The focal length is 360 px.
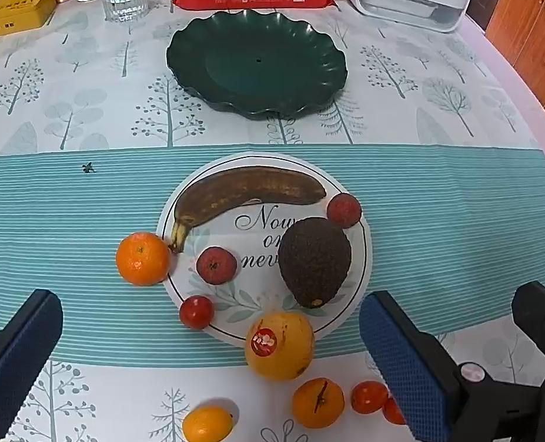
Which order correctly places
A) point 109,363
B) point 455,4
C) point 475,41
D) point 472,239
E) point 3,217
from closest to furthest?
point 109,363 → point 3,217 → point 472,239 → point 455,4 → point 475,41

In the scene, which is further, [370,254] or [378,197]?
[378,197]

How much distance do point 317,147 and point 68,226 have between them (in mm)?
279

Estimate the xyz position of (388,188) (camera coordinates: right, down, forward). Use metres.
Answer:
(0.130, -0.034, 0.387)

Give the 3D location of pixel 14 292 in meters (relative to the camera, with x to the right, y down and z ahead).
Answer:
(-0.232, 0.072, 0.266)

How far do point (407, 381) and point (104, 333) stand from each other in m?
0.256

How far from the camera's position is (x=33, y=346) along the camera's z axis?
8.0cm

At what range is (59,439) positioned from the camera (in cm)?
21.4

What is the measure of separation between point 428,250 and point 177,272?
251 mm

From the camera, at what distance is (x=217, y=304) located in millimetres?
298

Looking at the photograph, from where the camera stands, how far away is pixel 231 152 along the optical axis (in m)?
0.383

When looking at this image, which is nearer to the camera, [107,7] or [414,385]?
[414,385]

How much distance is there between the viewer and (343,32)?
21.53 inches

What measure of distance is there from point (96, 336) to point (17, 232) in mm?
140

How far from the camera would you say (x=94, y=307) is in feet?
0.909

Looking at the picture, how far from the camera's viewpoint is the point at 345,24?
0.566 meters

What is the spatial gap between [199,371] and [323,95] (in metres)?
0.337

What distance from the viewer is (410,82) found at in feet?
1.638

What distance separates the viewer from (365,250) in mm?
345

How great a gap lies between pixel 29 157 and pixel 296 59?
375 millimetres

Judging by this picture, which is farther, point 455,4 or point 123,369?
point 455,4

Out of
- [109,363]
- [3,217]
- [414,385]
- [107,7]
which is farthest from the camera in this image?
[107,7]

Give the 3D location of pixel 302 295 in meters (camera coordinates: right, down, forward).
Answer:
(0.025, 0.059, 0.281)
